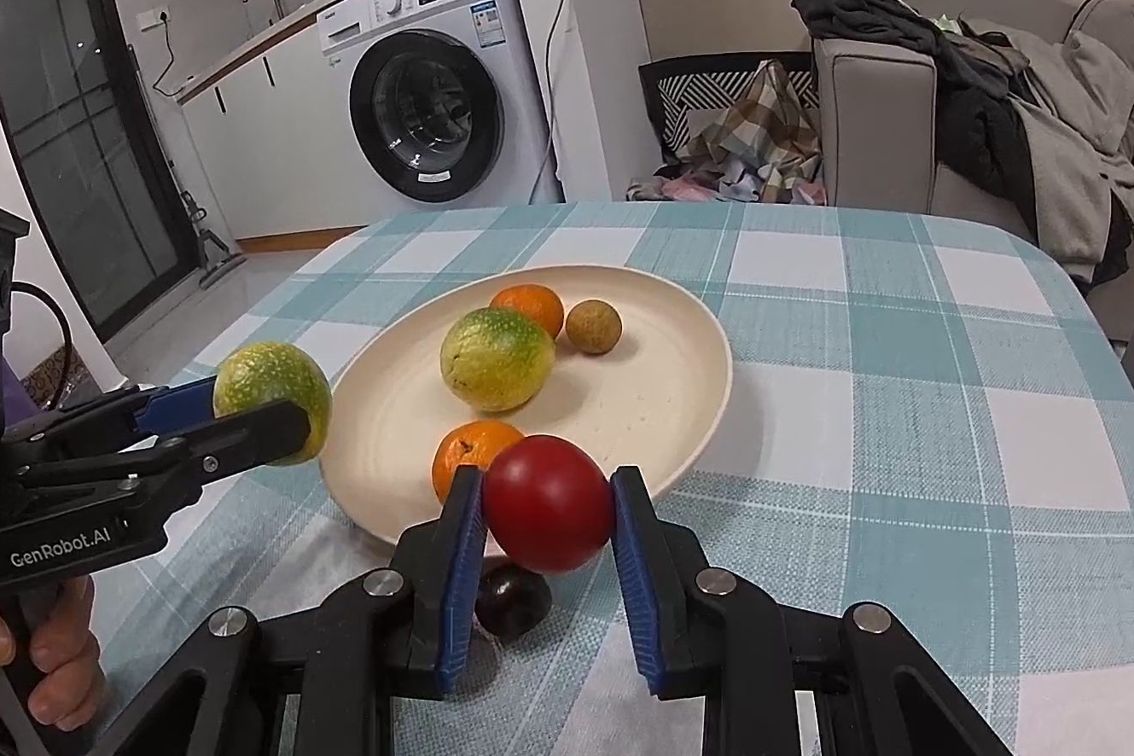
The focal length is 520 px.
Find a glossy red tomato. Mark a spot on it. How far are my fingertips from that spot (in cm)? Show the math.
Where the fingertips would meet: at (551, 501), depth ~ 12.9 cm
Glossy red tomato: at (547, 499), depth ~ 10.5 cm
Forward = object depth - fingertip depth = 10.5 - 12.9 = -2.4 cm
Right of the fingertips ~ -0.1 cm
Down from the fingertips ~ -0.7 cm
Total distance = sqrt(forward**2 + right**2 + down**2) = sqrt((-2.4)**2 + (-0.1)**2 + (-0.7)**2) = 2.5 cm
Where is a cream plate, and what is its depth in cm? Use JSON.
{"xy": [647, 404], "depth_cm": 23.5}
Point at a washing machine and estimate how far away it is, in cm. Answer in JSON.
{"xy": [428, 53], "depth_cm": 107.0}
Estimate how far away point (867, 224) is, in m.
0.330
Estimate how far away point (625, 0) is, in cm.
118.7
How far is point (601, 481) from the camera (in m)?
0.111
